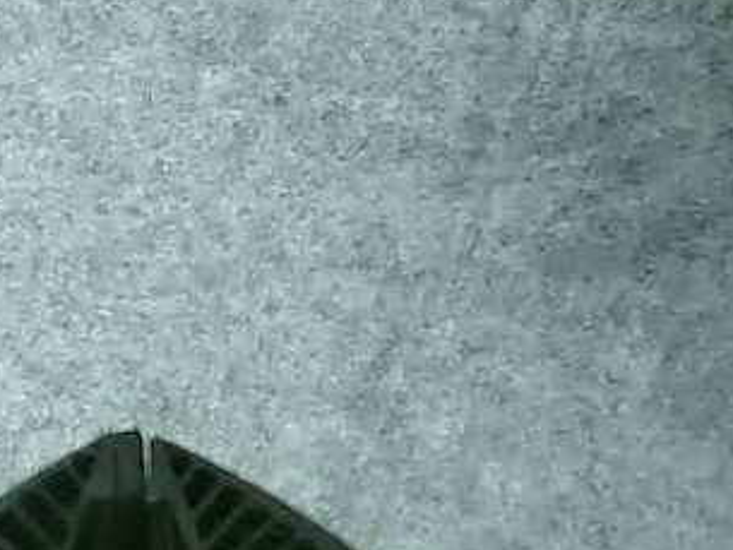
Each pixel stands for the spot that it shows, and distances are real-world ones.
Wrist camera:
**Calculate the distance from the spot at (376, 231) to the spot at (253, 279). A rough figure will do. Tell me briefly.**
Estimated: 3 centimetres.

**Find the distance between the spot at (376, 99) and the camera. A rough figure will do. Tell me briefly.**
Maybe 25 centimetres.

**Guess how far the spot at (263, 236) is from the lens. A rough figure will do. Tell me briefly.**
It's roughly 25 centimetres from the lens.

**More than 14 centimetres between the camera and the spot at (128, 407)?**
Yes.

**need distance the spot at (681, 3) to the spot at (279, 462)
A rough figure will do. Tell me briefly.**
Approximately 13 centimetres.

